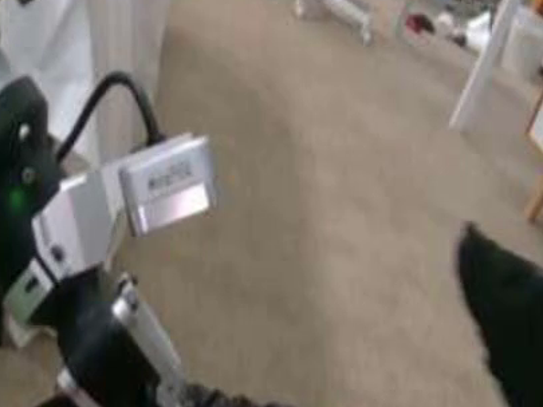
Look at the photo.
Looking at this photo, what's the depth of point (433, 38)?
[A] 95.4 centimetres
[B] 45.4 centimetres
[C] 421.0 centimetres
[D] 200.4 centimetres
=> C
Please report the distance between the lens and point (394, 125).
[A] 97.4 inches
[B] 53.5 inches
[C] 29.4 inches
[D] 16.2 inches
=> A
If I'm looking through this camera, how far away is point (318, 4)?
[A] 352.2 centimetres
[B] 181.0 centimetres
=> A
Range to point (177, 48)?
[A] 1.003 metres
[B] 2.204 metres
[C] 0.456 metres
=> B
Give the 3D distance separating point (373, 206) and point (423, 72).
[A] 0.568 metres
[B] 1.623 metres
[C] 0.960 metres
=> B
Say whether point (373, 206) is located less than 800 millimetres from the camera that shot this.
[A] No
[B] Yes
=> A
